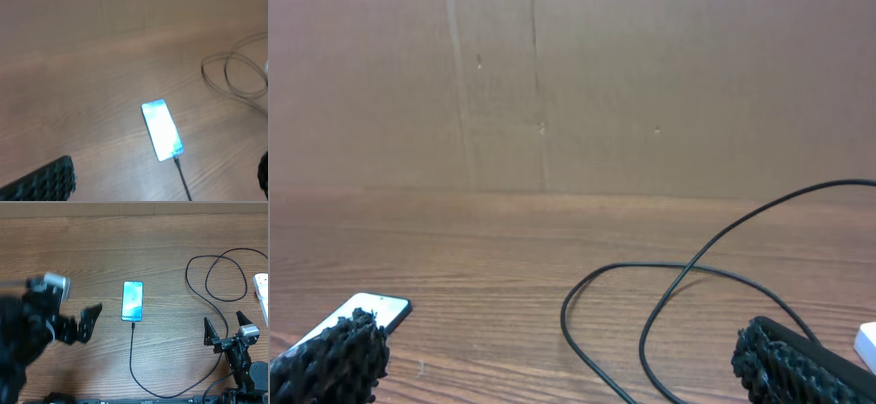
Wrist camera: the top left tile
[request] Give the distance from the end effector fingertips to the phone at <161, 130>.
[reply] The phone at <161, 130> lies roughly 414 millimeters from the fingertips.
